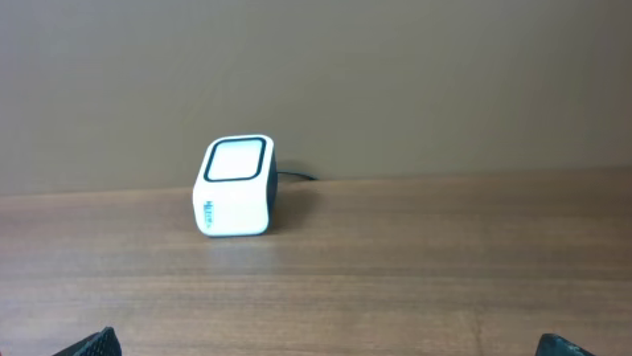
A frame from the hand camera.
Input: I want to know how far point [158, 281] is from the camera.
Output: Roughly 17.8 in.
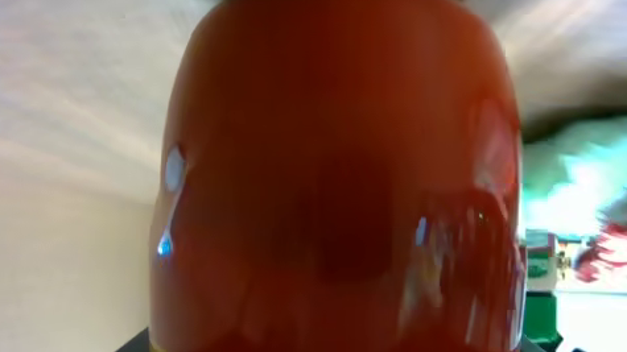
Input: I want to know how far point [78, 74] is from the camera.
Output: Roughly 4.8 in.
